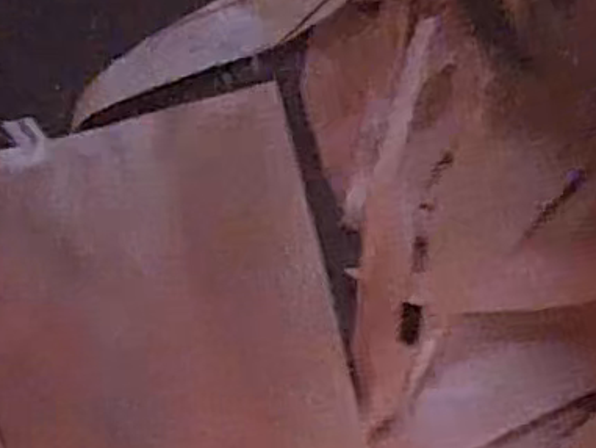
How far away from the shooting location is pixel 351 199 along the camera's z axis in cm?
81.4

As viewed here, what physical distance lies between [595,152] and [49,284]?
1.718ft

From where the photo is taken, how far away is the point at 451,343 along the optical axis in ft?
2.638

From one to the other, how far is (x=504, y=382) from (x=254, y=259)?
25.8cm

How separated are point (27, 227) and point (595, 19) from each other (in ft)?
1.827

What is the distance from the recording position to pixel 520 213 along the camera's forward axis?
31.66 inches

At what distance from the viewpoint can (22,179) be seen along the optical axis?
31.83 inches

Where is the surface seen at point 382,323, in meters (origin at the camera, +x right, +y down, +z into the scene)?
(0.075, 0.089, 0.786)

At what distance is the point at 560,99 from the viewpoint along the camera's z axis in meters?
0.805

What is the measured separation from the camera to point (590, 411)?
81.5 centimetres

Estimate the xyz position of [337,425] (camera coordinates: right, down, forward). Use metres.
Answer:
(0.035, 0.181, 0.793)

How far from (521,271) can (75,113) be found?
449 millimetres

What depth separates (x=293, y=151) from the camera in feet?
2.571

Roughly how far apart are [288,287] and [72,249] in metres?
0.211

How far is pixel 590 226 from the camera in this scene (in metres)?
0.805

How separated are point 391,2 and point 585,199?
0.824ft

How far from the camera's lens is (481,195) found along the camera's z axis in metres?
0.799

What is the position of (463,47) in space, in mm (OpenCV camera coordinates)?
(148, -158, 789)
